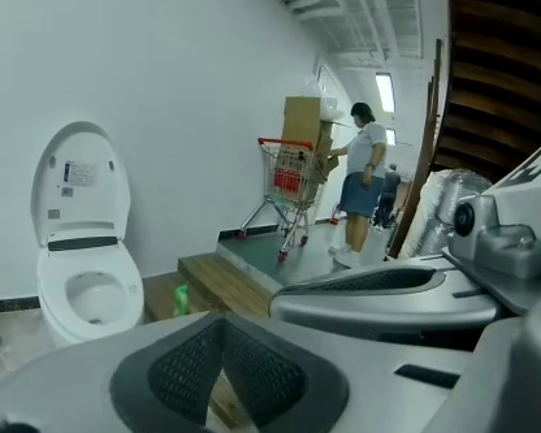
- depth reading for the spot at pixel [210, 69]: 0.99 m.
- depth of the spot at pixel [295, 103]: 1.41 m.
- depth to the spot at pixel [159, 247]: 1.11 m.
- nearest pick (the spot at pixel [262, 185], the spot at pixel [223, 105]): The spot at pixel [223, 105].
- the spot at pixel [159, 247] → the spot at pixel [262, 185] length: 1.02 m.
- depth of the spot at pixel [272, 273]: 1.34 m.
